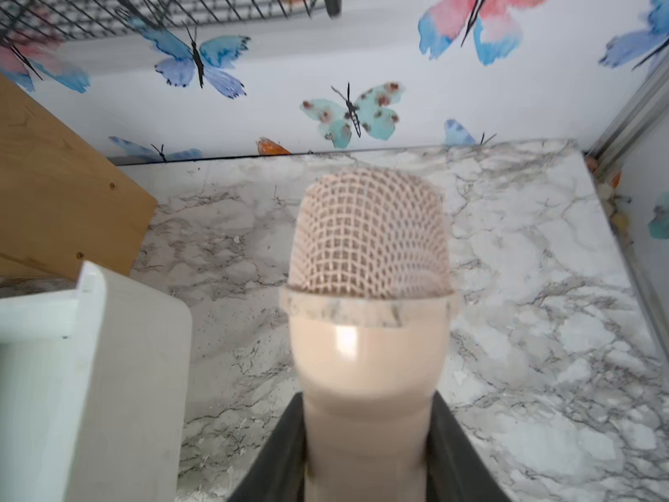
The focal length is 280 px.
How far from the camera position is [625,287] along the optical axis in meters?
0.305

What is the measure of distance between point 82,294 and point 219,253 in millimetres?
265

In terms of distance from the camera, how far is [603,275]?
314 millimetres

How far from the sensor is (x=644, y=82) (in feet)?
1.032

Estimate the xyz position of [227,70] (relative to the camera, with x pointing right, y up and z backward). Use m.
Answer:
(-0.139, 0.221, -0.381)

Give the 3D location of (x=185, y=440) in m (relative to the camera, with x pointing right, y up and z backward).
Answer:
(-0.165, -0.197, -0.330)

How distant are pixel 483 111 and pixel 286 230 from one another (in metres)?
0.323

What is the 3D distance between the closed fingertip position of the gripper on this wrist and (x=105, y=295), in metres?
0.145

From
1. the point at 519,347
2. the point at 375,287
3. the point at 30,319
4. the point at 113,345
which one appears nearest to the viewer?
the point at 375,287

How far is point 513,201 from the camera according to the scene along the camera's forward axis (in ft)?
1.226

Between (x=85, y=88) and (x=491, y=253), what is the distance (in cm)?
59.6

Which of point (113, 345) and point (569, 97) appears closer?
point (113, 345)

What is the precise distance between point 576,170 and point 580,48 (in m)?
0.148

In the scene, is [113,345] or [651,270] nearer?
[113,345]

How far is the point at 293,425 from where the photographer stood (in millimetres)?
79

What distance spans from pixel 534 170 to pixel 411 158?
0.179 meters

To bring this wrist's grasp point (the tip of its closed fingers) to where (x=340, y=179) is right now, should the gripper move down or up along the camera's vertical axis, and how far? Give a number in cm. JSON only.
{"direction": "up", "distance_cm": 6.7}

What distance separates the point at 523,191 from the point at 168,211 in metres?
0.538

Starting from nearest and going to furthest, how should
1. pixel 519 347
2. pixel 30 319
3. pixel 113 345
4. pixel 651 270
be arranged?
pixel 113 345 < pixel 30 319 < pixel 519 347 < pixel 651 270

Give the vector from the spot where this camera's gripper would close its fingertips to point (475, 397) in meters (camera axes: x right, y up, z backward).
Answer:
(0.145, -0.098, -0.198)

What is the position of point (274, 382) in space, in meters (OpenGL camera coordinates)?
(-0.069, -0.144, -0.337)

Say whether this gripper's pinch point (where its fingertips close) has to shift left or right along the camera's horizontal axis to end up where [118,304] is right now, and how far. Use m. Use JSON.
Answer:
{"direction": "left", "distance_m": 0.126}

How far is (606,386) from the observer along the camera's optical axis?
273mm

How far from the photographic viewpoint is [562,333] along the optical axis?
30.0 centimetres

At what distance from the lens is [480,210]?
1.238 ft

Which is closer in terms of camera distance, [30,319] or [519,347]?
[30,319]

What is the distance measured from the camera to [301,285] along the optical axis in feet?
0.239
